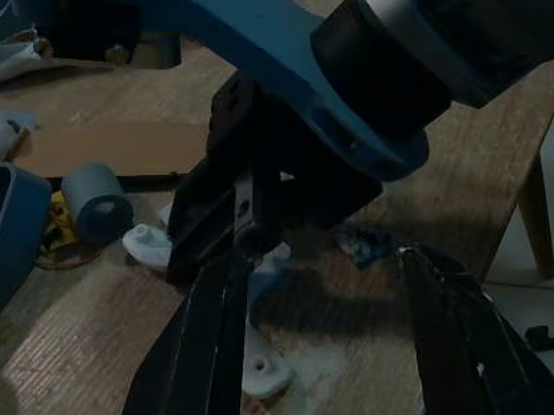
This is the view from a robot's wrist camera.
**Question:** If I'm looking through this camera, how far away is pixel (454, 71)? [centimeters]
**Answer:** 15.5 centimetres

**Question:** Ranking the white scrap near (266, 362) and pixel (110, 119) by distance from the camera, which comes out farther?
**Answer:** Pixel (110, 119)

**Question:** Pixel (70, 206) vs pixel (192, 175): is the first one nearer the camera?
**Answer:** No

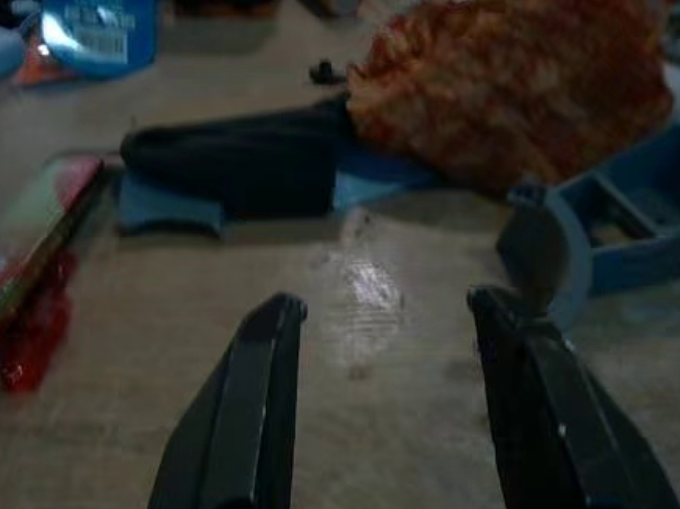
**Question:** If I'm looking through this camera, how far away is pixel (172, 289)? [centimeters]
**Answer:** 27.0 centimetres

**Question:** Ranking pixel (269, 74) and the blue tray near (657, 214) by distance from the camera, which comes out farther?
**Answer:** Pixel (269, 74)

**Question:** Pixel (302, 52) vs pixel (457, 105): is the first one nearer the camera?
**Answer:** No

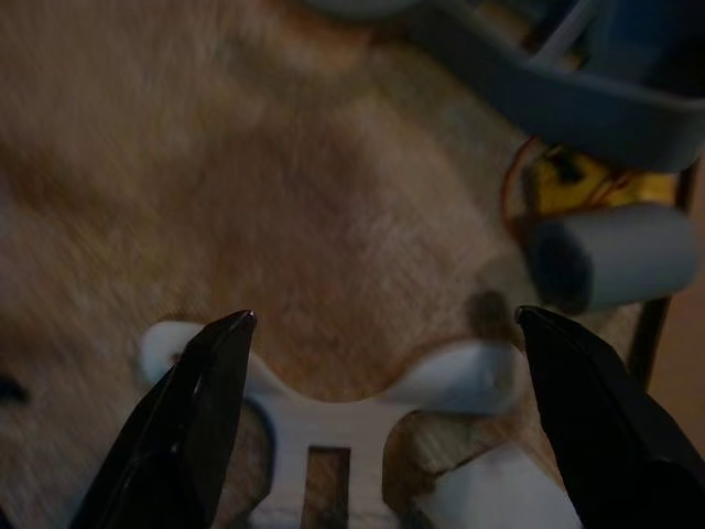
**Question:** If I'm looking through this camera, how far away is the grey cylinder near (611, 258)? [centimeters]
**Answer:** 11.2 centimetres

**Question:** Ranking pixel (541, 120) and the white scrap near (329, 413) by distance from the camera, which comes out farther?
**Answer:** Pixel (541, 120)

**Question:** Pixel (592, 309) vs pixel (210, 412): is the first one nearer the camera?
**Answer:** No

